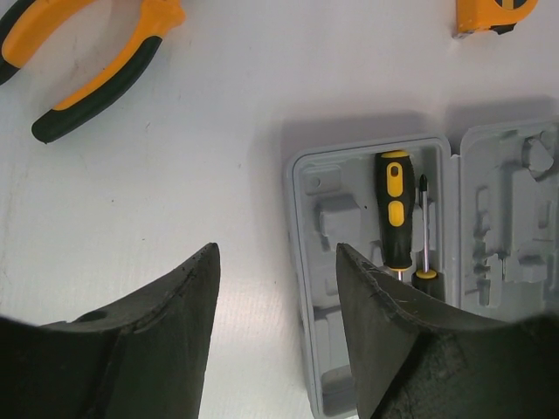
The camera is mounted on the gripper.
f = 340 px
### Horizontally in the camera view, the space between the pliers at pixel [30, 22] and the screwdriver at pixel [395, 169] lies on which side of the screwdriver at pixel [395, 169], left or right?
left

### To set a block down between the screwdriver at pixel [395, 169] and the pliers at pixel [30, 22] in the image, which side of the pliers at pixel [30, 22] should it go on, right or left?
right

